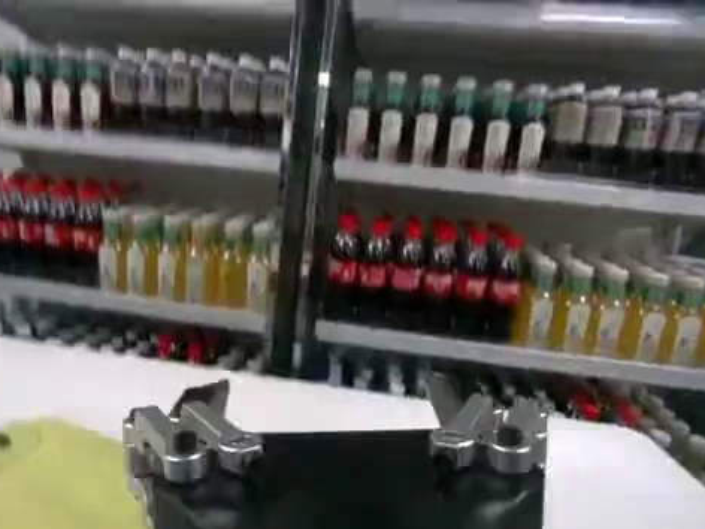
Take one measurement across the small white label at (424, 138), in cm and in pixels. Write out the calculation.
True span ≈ 10.6 cm
Edge pixels: (422, 165), (427, 114)
Span in pixels = √((427 - 422)² + (165 - 114)²) = 51 px
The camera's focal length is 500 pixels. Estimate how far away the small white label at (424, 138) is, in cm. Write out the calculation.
Distance from the camera = focal length × true span / span in pixels = 500 × 10.6 / 51 = 103.9 cm
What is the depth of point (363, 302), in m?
1.127
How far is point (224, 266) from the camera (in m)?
1.150
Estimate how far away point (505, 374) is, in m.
1.270
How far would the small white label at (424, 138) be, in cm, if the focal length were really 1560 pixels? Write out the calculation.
Distance from the camera = focal length × true span / span in pixels = 1560 × 10.6 / 51 = 324.2 cm
